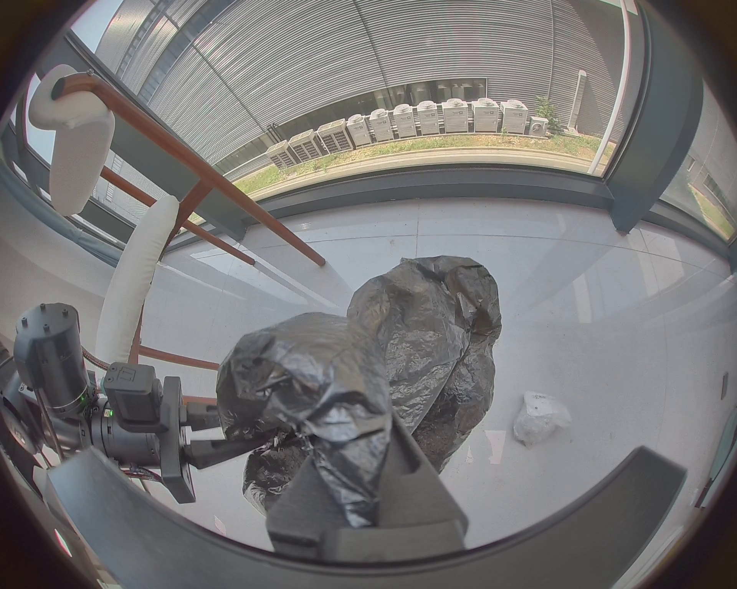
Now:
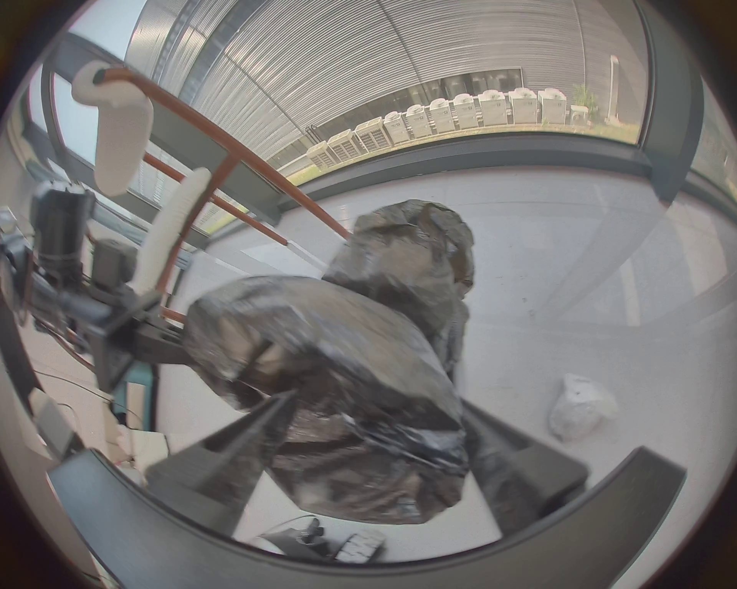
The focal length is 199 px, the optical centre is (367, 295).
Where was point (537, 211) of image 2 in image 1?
[502, 244]
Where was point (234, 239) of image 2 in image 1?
[194, 249]
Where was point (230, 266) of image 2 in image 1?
[194, 279]
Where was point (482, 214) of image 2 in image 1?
[452, 247]
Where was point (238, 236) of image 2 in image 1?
[198, 247]
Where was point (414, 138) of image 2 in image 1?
[389, 162]
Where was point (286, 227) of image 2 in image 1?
[252, 244]
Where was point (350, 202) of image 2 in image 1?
[319, 221]
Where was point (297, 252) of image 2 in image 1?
[265, 271]
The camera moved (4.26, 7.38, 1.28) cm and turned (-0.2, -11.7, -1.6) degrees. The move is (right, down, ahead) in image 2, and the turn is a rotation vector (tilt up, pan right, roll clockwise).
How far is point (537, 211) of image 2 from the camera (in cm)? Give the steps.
Match in image 1: (502, 244)
Lens distortion: too large to triangulate
Depth by eye ≈ 35.2 cm
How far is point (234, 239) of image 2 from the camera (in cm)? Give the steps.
Match in image 1: (194, 249)
Lens distortion: too large to triangulate
Depth by eye ≈ 124.4 cm
